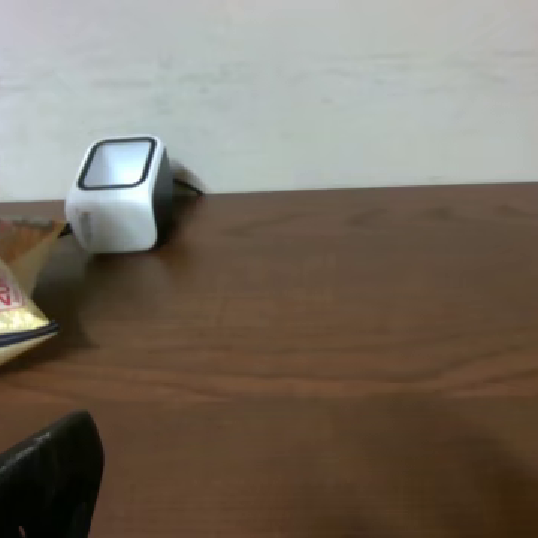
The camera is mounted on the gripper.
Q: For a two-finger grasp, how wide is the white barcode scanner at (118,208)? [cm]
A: 10.1 centimetres
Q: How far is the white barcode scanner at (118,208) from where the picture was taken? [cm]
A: 47.0 centimetres
